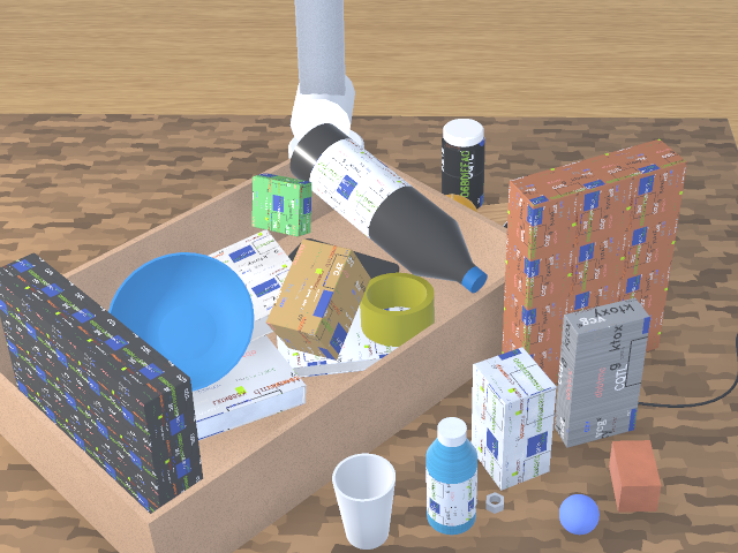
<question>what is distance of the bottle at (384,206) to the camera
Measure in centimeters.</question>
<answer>147 centimeters</answer>
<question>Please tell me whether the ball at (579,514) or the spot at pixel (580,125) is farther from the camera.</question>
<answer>The spot at pixel (580,125)</answer>
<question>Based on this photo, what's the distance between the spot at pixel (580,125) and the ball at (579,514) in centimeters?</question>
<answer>86 centimeters</answer>
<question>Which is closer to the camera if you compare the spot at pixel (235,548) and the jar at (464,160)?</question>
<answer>The spot at pixel (235,548)</answer>
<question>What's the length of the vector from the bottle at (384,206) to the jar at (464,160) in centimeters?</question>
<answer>23 centimeters</answer>
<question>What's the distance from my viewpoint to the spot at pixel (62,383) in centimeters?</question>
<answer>129 centimeters</answer>
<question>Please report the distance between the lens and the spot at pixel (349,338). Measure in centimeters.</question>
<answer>147 centimeters</answer>
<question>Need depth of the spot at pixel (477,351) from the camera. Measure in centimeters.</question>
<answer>141 centimeters</answer>
